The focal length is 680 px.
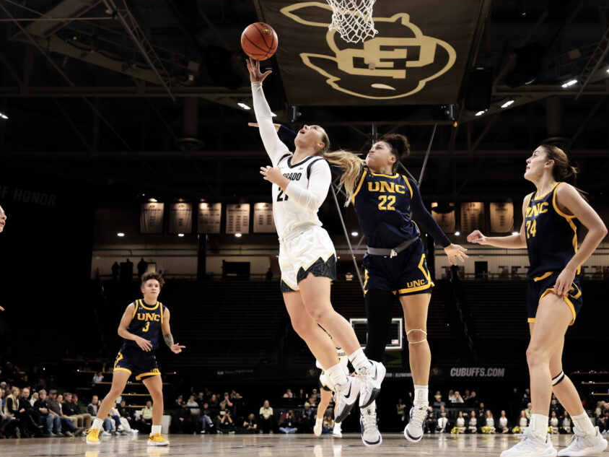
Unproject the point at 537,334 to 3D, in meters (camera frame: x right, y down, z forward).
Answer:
(1.43, 0.65, 4.12)

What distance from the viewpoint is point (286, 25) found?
1070 cm

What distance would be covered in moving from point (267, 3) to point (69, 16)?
827cm

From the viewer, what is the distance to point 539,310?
4.23 m

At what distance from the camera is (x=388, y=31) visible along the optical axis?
11.3 metres

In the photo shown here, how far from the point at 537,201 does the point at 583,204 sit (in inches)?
14.7

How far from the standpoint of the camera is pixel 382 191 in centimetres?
513

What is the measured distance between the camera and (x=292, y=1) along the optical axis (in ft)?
33.2

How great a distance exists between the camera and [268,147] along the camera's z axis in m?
5.04

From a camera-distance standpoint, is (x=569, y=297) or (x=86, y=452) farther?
(x=86, y=452)

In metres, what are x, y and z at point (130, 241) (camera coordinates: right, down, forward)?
(-8.68, 0.66, 34.60)

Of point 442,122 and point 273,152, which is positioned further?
point 442,122

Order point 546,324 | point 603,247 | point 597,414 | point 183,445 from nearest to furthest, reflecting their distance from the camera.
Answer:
point 546,324 < point 183,445 < point 597,414 < point 603,247

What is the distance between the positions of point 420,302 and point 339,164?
47.0 inches

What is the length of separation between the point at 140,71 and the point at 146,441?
11322 millimetres

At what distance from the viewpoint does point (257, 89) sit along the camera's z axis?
496 centimetres

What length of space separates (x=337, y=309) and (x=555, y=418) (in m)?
11.4

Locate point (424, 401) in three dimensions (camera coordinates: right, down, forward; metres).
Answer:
(0.95, 1.37, 5.31)

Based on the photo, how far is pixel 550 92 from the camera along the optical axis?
18.1 meters

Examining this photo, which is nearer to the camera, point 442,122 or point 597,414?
point 442,122

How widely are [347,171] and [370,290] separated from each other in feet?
2.97

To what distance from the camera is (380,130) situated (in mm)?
21654

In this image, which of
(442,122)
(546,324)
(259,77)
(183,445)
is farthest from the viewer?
(442,122)
